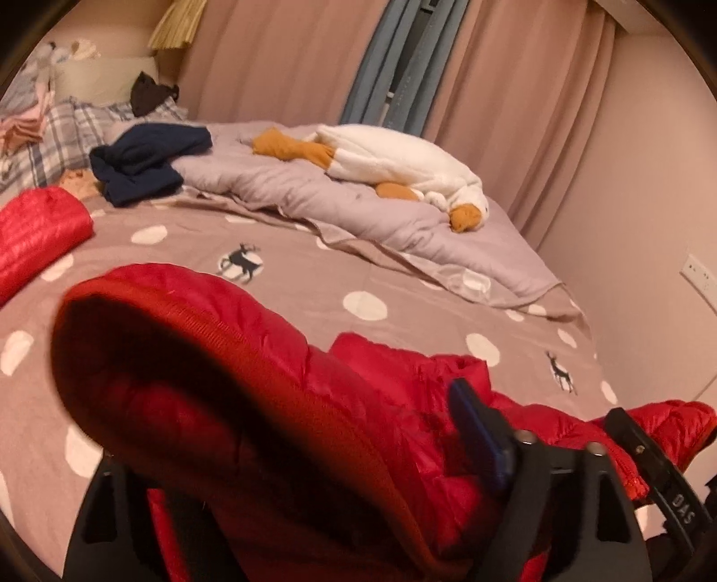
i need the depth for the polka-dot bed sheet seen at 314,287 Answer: around 395 mm
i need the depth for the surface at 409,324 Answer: around 395 mm
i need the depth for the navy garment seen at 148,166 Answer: around 446 mm
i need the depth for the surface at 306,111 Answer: around 1060 mm
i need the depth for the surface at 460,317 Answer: around 448 mm
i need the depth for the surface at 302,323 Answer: around 333 mm
